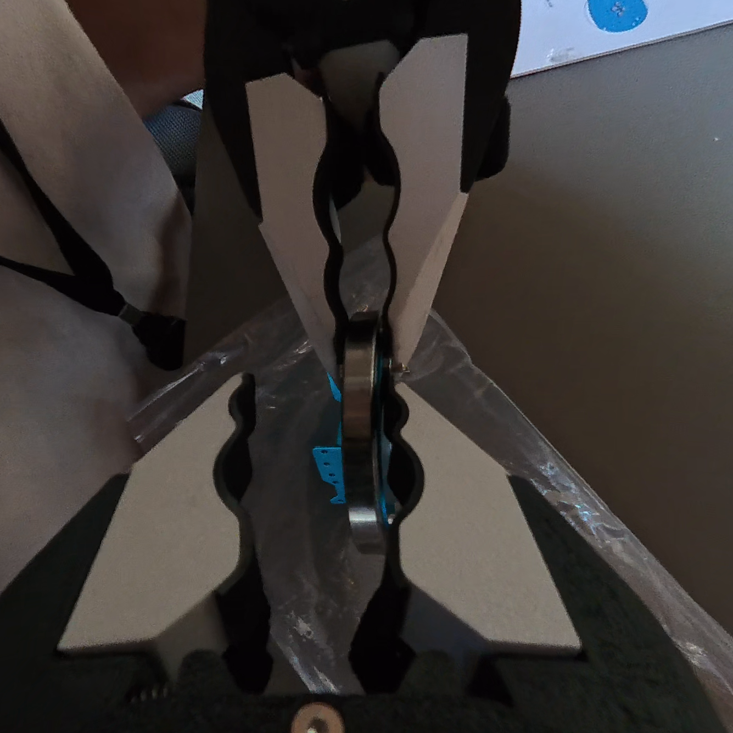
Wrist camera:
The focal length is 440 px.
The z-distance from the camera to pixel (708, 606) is one hundred ninety-seven millimetres.
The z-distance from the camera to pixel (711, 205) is two hundred seventy-two millimetres.
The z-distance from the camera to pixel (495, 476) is ninety-three millimetres.
